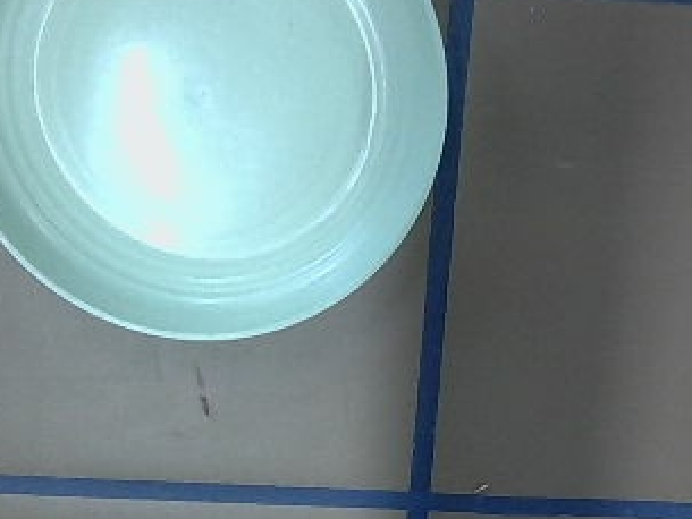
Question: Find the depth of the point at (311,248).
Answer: Approximately 451 mm.

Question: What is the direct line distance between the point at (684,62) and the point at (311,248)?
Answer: They're about 173 mm apart.

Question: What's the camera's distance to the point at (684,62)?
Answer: 443 mm, roughly.

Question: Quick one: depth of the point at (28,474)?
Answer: Approximately 492 mm.

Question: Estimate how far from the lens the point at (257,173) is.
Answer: The depth is 450 mm.

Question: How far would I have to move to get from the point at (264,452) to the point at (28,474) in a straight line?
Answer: Close to 110 mm.

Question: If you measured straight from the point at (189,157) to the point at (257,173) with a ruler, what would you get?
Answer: Estimated: 29 mm.

